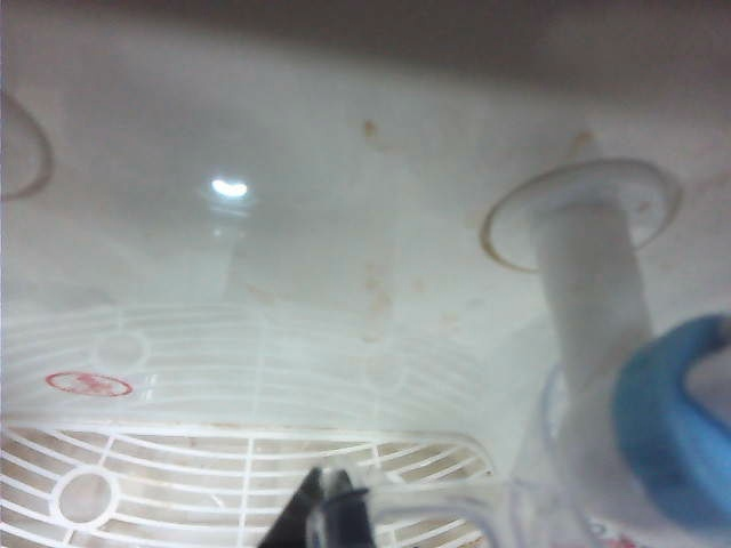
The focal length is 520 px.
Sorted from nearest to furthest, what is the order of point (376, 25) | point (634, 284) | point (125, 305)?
point (376, 25)
point (634, 284)
point (125, 305)

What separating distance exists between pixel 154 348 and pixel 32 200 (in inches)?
2.63

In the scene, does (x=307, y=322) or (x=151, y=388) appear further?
(x=151, y=388)

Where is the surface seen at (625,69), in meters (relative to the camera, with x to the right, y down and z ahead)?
(0.032, -0.026, 0.067)

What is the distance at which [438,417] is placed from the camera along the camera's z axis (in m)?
0.210

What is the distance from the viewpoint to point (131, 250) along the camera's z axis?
102mm

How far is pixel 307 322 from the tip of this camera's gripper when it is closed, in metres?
0.045

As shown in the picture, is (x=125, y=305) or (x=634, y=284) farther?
(x=125, y=305)

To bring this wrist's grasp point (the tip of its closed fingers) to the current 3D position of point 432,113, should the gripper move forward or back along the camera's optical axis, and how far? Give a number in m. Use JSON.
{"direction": "back", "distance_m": 0.023}

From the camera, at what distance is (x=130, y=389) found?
0.177 metres

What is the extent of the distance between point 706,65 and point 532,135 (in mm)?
23

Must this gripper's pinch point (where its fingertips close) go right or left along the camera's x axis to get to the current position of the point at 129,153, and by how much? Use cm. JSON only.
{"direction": "left", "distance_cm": 2.8}

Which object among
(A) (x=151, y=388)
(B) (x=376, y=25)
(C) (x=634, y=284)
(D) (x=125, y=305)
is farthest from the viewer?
(A) (x=151, y=388)

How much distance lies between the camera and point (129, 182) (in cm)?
8.4

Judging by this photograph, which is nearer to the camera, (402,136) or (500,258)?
(402,136)

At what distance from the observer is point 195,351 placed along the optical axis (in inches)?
5.81

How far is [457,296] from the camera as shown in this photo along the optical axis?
0.389 feet

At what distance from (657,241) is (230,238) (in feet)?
0.268

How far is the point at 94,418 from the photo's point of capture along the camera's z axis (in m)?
0.206

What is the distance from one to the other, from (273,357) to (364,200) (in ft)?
0.260

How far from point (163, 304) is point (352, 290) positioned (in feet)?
0.147

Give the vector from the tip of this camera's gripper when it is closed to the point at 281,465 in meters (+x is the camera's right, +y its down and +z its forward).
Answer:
(-0.030, 0.042, 0.123)

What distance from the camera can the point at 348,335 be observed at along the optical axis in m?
0.138

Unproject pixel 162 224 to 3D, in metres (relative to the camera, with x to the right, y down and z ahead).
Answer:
(-0.038, -0.009, 0.094)

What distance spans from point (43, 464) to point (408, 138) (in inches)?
8.23

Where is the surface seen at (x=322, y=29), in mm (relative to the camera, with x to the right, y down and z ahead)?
(-6, -29, 62)

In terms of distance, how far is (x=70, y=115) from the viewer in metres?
0.072
